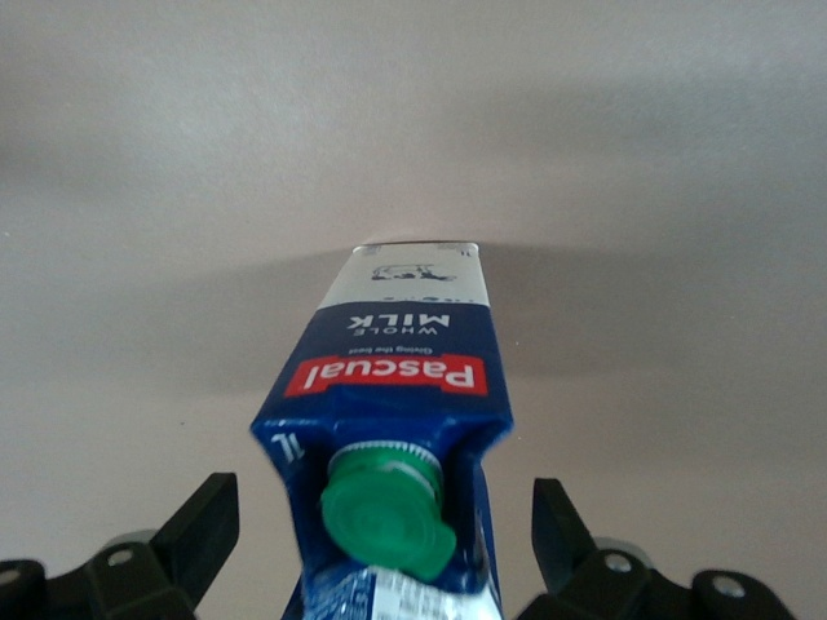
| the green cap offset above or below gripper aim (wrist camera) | Up by 24 mm |
